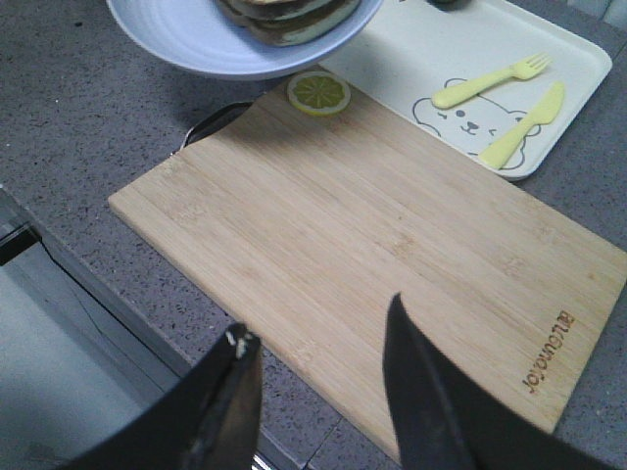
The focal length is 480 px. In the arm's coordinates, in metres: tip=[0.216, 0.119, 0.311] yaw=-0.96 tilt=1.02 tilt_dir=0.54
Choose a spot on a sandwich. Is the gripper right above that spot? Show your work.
Sandwich: pixel (277, 22)
Where the gripper would land: below the image
Error right in the image: about -0.019 m
Error up in the image: about 0.311 m
Image right, in the arm's axes = (cos(yaw), sin(yaw)) = (cos(-0.96), sin(-0.96)) = (0.574, -0.819)
Image up, in the arm's axes = (-sin(yaw), cos(yaw)) = (0.819, 0.574)
Move = error right * image right + error up * image up = -0.019 * (0.574, -0.819) + 0.311 * (0.819, 0.574) = (0.244, 0.194) m
Target = tip + move = (0.216, 0.119) + (0.244, 0.194) = (0.460, 0.313) m
Length of the move = sqrt(0.244^2 + 0.194^2) = 0.312 m
Lined up (within 0.02 m)? 0.312 >= 0.02, so no
